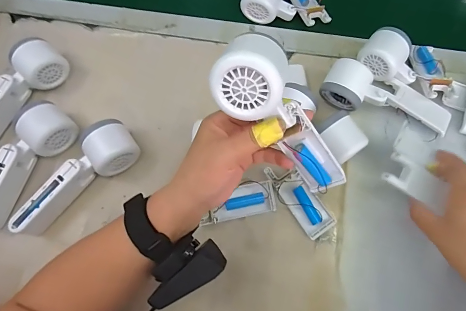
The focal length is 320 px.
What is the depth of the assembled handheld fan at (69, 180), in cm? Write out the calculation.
Edge pixels: (7, 226), (131, 133)
True size ≈ 19.8 cm
Size in the image = √((131 − 7)² + (226 − 133)²) = 155 px
Distance = focal length × true size / size in the image = 320 × 19.8 / 155 = 40.9 cm
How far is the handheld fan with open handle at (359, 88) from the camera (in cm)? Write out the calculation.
Edge pixels: (327, 73), (446, 131)
True size ≈ 17.9 cm
Size in the image = √((446 − 327)² + (131 − 73)²) = 132 px
Distance = focal length × true size / size in the image = 320 × 17.9 / 132 = 43.4 cm
